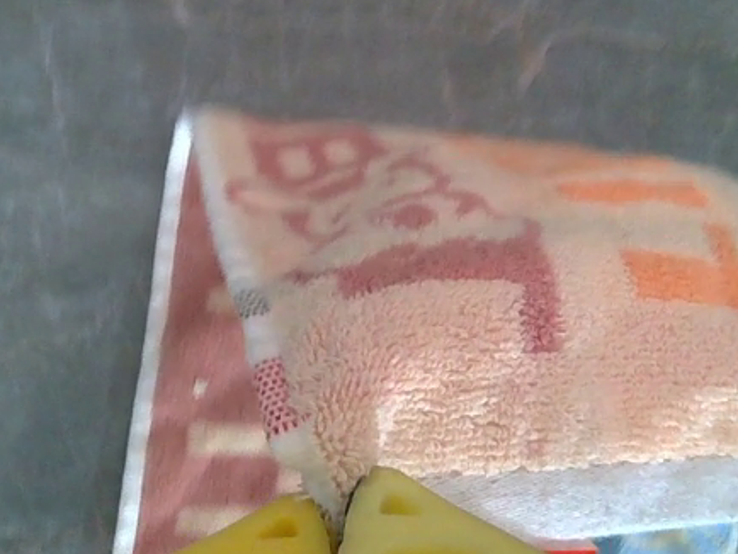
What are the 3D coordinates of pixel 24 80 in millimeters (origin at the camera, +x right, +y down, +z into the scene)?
(-109, -62, 203)

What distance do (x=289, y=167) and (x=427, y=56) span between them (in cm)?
7.5

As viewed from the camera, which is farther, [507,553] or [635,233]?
[635,233]

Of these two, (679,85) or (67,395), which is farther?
(679,85)

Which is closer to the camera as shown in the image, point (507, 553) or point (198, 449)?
point (507, 553)

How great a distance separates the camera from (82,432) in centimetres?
20.8

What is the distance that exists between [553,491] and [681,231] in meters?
0.08

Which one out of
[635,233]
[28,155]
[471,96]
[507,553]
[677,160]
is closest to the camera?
[507,553]

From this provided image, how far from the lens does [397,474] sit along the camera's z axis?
93 mm

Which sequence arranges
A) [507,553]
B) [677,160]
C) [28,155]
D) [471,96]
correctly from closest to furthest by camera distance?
[507,553] < [28,155] < [471,96] < [677,160]

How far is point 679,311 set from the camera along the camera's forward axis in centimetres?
14.2

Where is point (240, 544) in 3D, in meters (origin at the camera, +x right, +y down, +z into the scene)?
(-0.014, 0.030, 0.074)

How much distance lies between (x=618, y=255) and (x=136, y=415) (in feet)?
0.50

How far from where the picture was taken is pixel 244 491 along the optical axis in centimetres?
22.4

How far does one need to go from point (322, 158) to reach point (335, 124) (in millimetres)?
20

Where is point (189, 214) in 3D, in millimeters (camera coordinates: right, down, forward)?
(-60, -21, 219)

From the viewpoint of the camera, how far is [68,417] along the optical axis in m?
0.21

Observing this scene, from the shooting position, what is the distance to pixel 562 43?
0.27m

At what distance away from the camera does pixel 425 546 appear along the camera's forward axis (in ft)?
0.24

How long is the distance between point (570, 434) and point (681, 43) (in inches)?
9.60

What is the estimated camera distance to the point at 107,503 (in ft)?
0.69

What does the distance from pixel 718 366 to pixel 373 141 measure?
13.9 cm

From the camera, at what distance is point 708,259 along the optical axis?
0.16 metres
